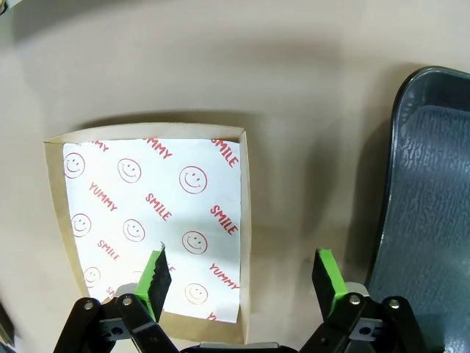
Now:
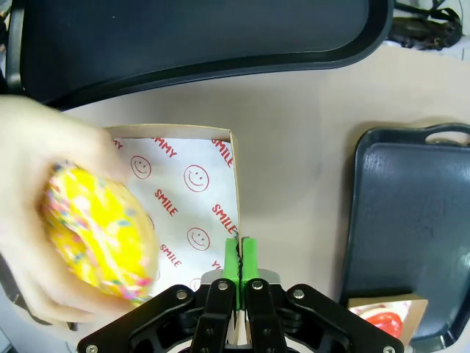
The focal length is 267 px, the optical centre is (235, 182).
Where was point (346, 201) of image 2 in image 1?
[367, 218]
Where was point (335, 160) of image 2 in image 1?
[347, 135]
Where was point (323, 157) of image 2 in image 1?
[323, 126]
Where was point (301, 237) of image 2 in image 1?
[275, 280]
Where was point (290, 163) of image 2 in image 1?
[253, 138]
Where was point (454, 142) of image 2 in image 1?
out of view
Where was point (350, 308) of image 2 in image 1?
out of view
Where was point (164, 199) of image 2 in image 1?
moved
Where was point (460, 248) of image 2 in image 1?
out of view
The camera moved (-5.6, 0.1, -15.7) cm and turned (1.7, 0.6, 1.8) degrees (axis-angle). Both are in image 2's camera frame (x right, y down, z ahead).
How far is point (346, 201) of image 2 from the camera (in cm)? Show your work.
Same point in image 1: (367, 218)
Lens distortion: too large to triangulate
Estimated depth ~ 30.9 cm
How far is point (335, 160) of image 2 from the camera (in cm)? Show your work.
Same point in image 1: (347, 135)
Lens distortion: too large to triangulate
Estimated depth ~ 29.9 cm
